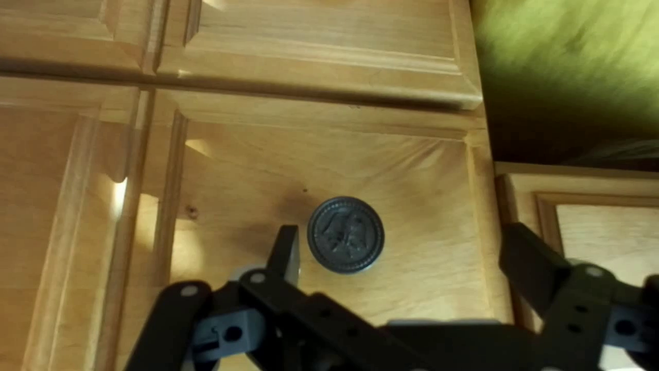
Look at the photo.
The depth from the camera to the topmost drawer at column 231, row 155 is 17.1cm.
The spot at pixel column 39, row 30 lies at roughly 17.7cm from the camera.
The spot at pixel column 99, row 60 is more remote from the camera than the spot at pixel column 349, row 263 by 3.4cm.
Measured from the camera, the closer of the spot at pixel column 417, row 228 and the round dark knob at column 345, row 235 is the round dark knob at column 345, row 235.
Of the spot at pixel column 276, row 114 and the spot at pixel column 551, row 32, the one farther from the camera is the spot at pixel column 551, row 32.
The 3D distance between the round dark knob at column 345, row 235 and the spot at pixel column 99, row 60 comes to 14.5cm.
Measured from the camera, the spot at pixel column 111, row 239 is 15.7cm away.
